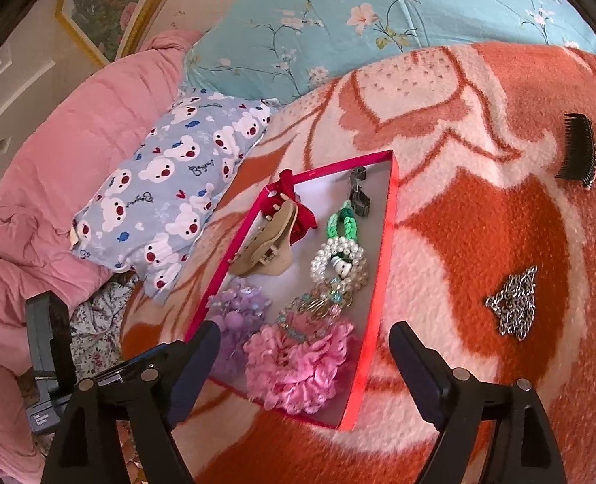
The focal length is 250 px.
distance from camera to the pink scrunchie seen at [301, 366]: 0.147 m.
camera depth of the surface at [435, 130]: 0.275 m.
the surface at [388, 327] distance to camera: 0.173 m.
